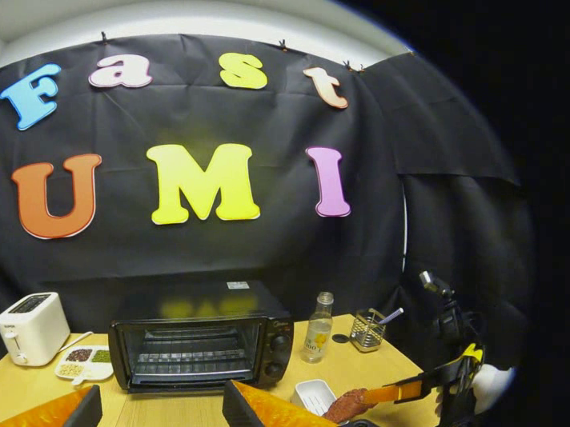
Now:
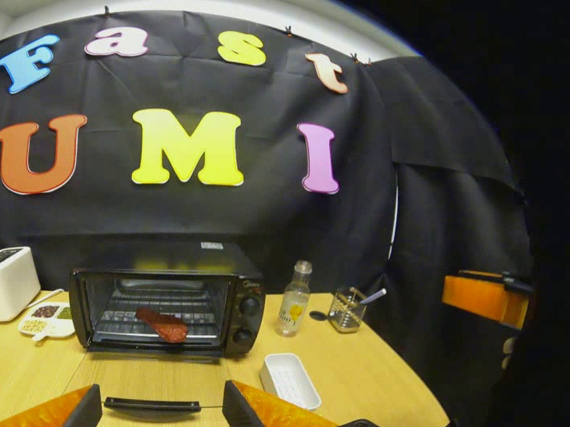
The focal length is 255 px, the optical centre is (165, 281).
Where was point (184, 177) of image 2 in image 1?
[203, 215]
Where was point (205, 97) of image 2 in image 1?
[214, 127]
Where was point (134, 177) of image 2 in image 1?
[155, 218]
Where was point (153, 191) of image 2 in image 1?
[173, 230]
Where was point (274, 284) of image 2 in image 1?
[297, 310]
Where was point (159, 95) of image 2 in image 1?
[169, 128]
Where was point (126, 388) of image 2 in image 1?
[168, 425]
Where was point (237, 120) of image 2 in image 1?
[248, 150]
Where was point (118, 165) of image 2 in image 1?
[137, 205]
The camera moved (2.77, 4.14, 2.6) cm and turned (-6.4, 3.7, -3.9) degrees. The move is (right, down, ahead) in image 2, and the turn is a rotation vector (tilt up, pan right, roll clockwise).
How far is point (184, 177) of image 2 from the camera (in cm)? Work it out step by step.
Match in image 1: (203, 215)
Lens distortion: too large to triangulate
Estimated depth ≈ 69.6 cm
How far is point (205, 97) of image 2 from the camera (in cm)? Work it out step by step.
Match in image 1: (214, 127)
Lens distortion: too large to triangulate
Estimated depth ≈ 59.3 cm
